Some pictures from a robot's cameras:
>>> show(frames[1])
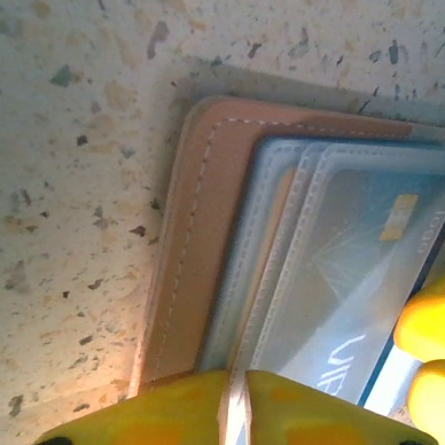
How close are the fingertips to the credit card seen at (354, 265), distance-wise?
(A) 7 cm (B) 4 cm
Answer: (B) 4 cm
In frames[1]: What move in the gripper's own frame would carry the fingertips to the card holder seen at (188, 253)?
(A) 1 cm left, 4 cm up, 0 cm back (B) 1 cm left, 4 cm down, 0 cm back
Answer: (A) 1 cm left, 4 cm up, 0 cm back
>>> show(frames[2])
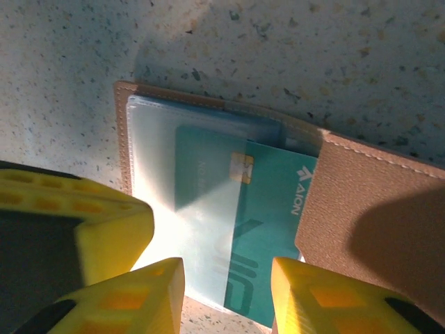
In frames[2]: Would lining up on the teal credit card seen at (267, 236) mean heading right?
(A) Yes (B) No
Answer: (A) Yes
